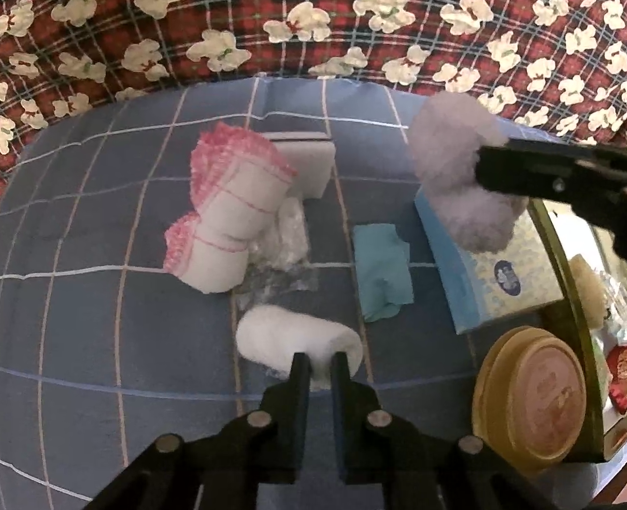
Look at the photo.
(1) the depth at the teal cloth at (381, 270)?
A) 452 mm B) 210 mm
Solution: B
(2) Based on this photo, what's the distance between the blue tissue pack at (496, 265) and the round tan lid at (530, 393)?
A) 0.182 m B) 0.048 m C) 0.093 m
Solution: C
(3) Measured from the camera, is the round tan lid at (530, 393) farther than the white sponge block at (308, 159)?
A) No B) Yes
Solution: A
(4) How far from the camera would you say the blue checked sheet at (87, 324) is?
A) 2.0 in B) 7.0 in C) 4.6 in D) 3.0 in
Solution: B
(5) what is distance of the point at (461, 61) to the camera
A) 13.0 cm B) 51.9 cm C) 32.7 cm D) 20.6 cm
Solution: C
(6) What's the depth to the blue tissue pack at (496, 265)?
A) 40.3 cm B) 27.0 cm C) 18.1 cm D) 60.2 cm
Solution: C
